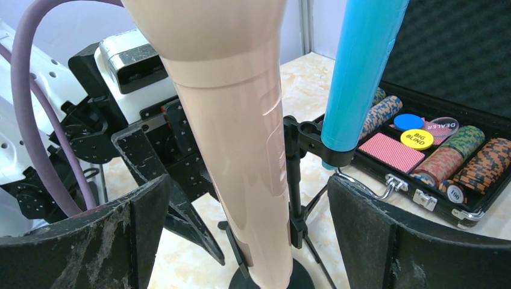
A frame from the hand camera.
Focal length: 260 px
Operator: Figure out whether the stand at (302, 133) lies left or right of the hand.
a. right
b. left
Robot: a
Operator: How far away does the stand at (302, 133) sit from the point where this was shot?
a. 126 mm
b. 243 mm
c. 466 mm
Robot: b
